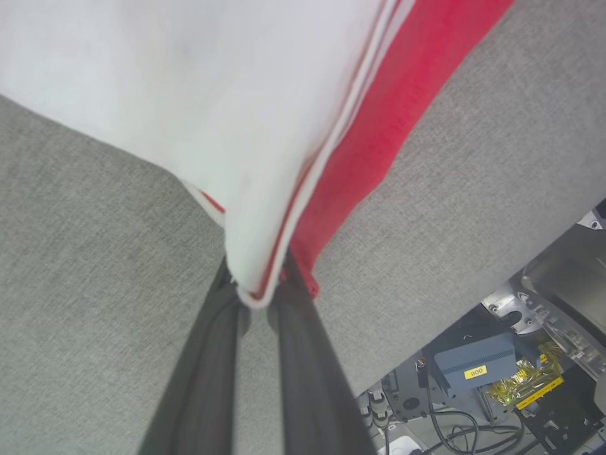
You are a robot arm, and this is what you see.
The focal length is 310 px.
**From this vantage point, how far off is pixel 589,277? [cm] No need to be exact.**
Depth: 32cm.

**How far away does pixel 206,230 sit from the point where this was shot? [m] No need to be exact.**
That's 0.13m.

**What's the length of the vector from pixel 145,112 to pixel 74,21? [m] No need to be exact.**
Best guess: 0.04m.

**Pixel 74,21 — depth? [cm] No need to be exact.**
Looks like 10cm.

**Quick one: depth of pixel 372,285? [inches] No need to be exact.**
Around 6in.

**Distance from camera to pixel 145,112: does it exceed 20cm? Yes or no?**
no

